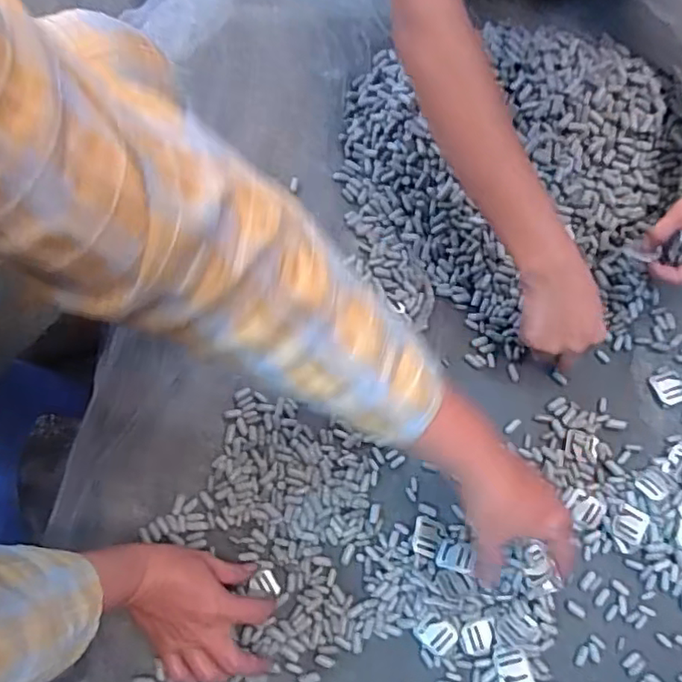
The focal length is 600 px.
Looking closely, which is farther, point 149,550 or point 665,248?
point 665,248

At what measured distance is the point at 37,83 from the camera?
22.0 cm

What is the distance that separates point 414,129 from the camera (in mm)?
662

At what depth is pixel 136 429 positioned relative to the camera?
55.5 cm

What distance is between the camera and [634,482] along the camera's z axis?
0.576 metres

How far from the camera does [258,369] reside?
13.44 inches

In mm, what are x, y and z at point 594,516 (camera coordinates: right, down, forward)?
(251, 174, 573)

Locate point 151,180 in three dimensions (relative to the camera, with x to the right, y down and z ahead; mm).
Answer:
(-77, -65, 253)

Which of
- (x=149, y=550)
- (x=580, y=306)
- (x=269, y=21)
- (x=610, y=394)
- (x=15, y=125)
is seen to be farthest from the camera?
(x=269, y=21)

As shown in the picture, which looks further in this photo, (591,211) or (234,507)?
(591,211)

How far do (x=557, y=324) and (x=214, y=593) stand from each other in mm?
381

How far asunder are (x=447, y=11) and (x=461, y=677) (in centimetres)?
56.9

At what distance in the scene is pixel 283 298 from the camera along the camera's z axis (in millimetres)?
312

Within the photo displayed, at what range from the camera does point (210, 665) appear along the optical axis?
1.546 ft

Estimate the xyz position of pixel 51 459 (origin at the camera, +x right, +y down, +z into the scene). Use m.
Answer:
(-0.354, 0.147, 0.732)

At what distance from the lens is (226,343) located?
1.062ft

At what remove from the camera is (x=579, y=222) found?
2.060 ft

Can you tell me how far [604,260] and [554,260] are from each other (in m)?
0.144

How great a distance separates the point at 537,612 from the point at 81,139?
1.745 ft

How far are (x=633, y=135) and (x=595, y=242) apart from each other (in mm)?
118

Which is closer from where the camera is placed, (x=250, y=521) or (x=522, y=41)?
(x=250, y=521)

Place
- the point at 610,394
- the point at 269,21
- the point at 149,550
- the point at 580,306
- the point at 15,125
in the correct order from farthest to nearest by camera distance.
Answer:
the point at 269,21 → the point at 610,394 → the point at 580,306 → the point at 149,550 → the point at 15,125

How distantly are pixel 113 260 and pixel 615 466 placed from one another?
527 mm
